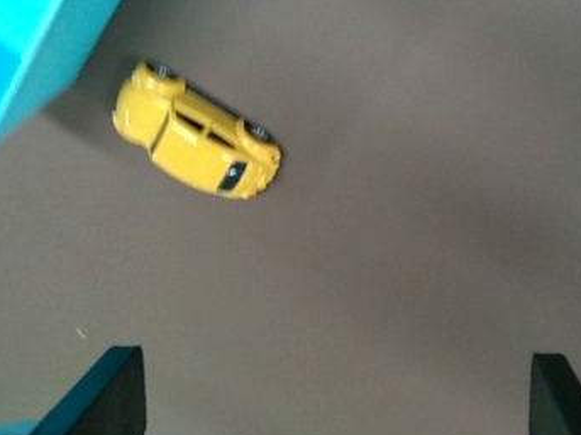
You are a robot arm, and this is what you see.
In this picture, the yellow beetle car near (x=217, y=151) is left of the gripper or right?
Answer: left
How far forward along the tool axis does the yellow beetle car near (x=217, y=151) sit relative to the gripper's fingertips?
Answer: 0.226 metres
